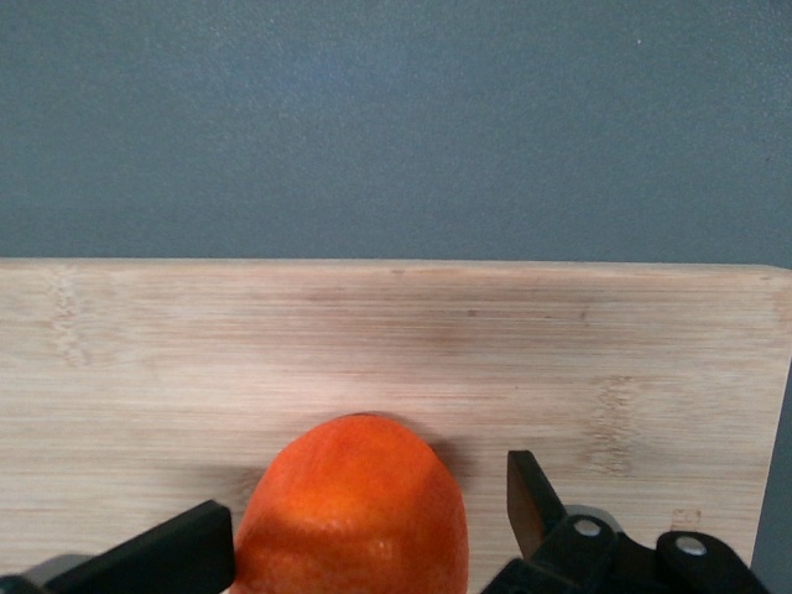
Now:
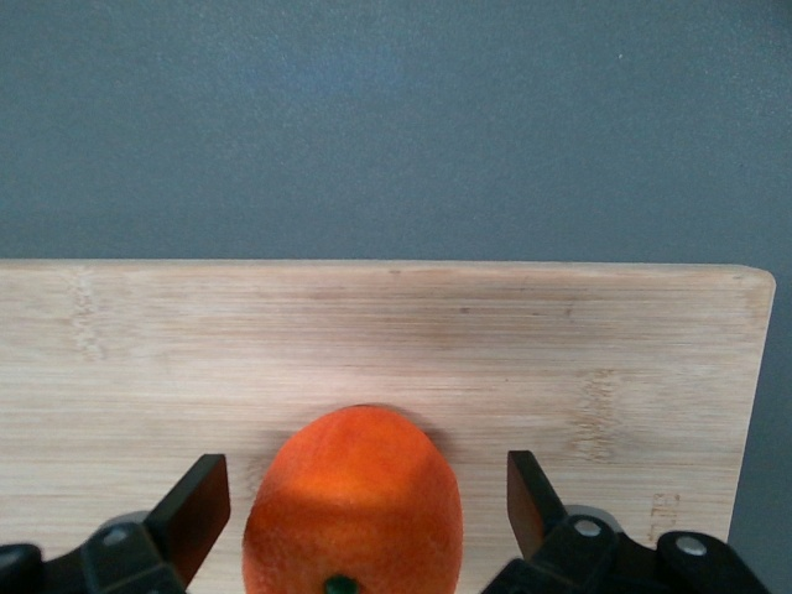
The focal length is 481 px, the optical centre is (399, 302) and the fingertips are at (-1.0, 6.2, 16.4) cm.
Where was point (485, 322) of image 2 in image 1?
[494, 325]
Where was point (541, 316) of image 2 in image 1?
[554, 319]
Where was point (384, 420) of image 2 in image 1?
[384, 429]
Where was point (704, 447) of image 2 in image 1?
[727, 459]
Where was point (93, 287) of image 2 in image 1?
[75, 288]
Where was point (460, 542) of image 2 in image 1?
[467, 562]
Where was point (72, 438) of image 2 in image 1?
[53, 449]
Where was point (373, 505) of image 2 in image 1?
[371, 524]
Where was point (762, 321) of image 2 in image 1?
[790, 325]
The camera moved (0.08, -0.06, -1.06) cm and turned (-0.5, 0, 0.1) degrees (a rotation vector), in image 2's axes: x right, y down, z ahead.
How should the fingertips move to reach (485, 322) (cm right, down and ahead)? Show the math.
Match in image 1: (494, 325)
Lens distortion: small
With the camera's turn undone = (494, 325) rotated by (0.5, 0, -0.1) degrees = (494, 321)
Shift in x = 494 - 485 = 9 px, too small to triangulate
Estimated depth ≈ 16.4 cm
Right of the camera = (x - centre x) * depth / focal length = (485 - 399) * 16.4 / 481 = 2.9 cm
Down from the camera = (y - centre y) * depth / focal length = (322 - 302) * 16.4 / 481 = 0.7 cm
Offset = (right, down, depth) - fingertips = (2.9, 0.7, 16.4) - (-1.0, 6.2, 16.4) = (3.9, -5.5, 0.0) cm
Would closing now pinch that exact spot? no
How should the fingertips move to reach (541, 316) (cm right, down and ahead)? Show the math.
Match in image 1: (554, 319)
Lens distortion: small
With the camera's turn undone = (554, 319) rotated by (0.5, 0, -0.1) degrees = (554, 315)
Shift in x = 554 - 541 = 13 px
Pixels from centre = 554 - 399 = 155 px
Depth = (focal length * move right - pixels from centre * move ahead) / shift = (481 * 0.08 - 155 * (-1.06)) / 13 = (38.48 - (-164.3)) / 13 = 202.78 / 13 = 15.6 cm
Right of the camera = (x - centre x) * depth / focal length = (541 - 399) * 15.6 / 481 = 4.6 cm
Down from the camera = (y - centre y) * depth / focal length = (316 - 302) * 15.6 / 481 = 0.5 cm
Offset = (right, down, depth) - fingertips = (4.6, 0.5, 15.6) - (-1.0, 6.2, 16.4) = (5.6, -5.7, -0.8) cm
Would closing now pinch that exact spot? no
